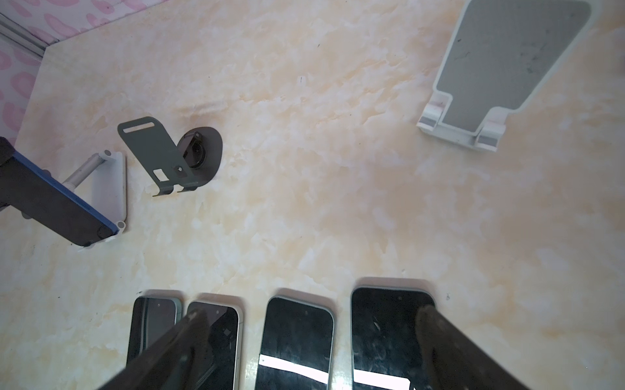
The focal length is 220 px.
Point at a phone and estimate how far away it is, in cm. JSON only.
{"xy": [298, 332], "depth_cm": 20.9}
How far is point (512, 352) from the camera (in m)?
0.168
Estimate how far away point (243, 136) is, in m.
0.287
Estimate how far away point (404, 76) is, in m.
0.239
